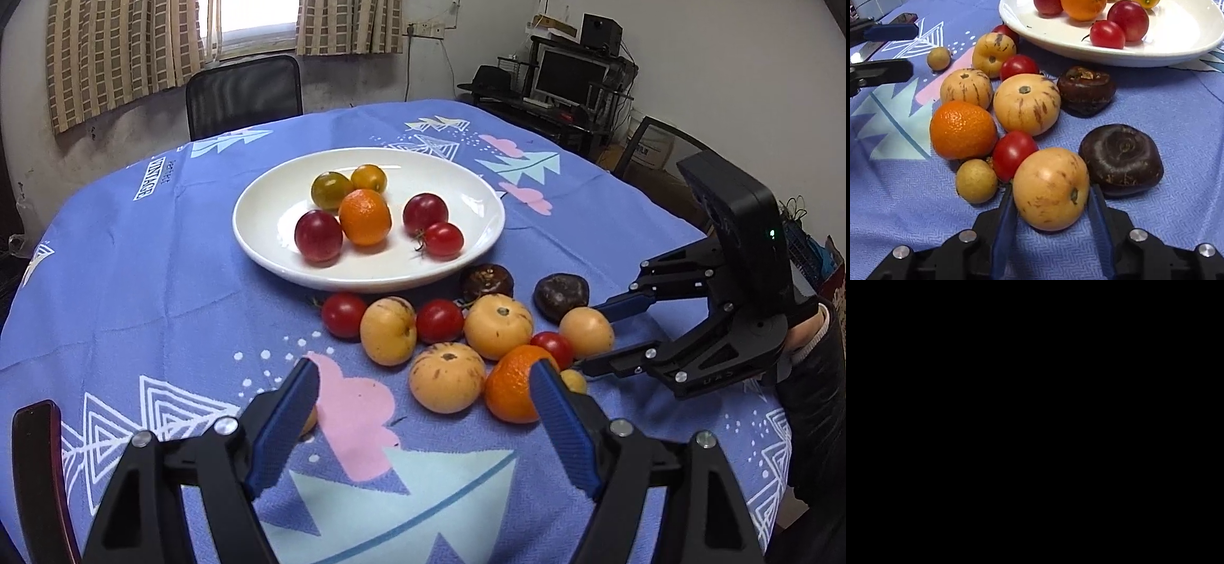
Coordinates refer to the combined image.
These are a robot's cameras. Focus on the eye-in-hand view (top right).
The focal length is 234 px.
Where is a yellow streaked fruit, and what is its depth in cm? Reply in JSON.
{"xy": [1051, 189], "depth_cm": 10.2}
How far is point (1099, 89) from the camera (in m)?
0.153
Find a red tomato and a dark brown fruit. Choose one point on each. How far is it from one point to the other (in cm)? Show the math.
Red tomato: pixel (1014, 153), depth ≈ 12.9 cm
Dark brown fruit: pixel (1121, 165), depth ≈ 11.8 cm
Offset across the image ≈ 5.7 cm
Depth offset = 12.9 − 11.8 = 1.1 cm
Straight-line distance = √(offset across the image² + depth offset²) = √(5.7² + 1.1²) = 5.8 cm
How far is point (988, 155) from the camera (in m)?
0.143
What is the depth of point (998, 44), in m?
0.181
